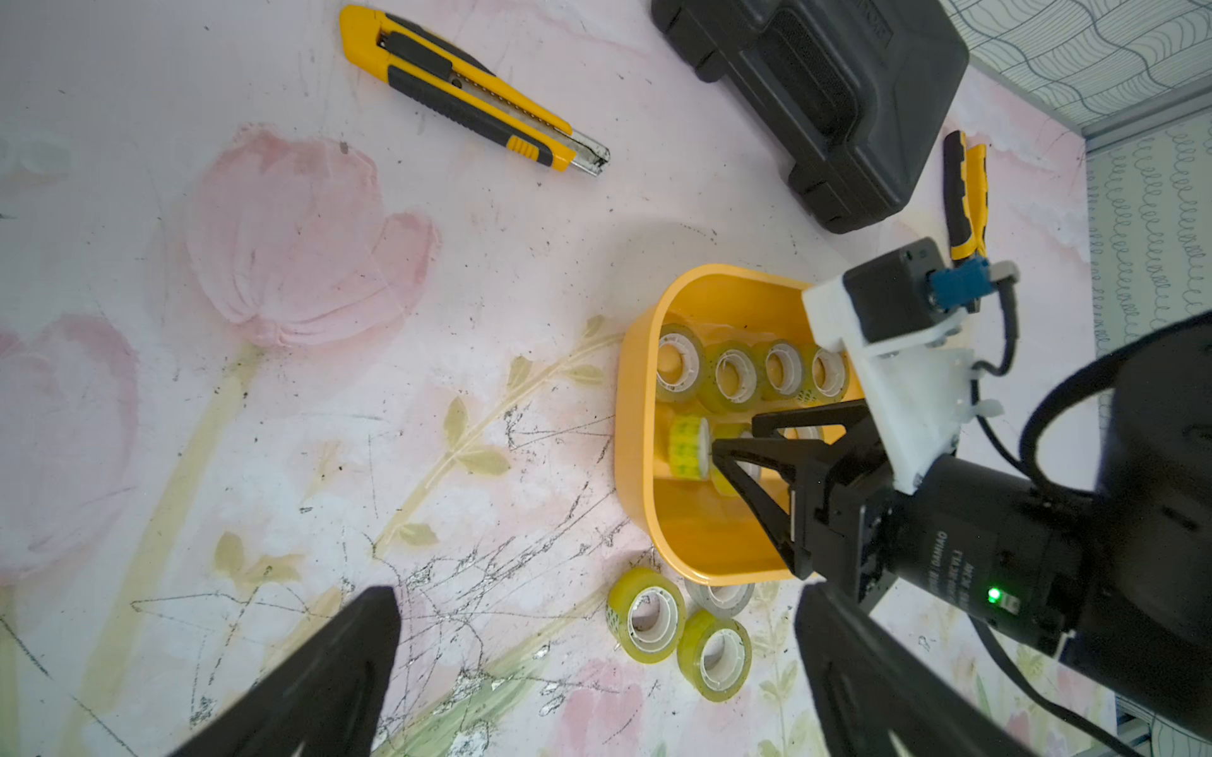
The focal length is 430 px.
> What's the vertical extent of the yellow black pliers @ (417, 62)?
0.020 meters.
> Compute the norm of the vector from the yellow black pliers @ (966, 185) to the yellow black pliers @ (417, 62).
0.500 meters.
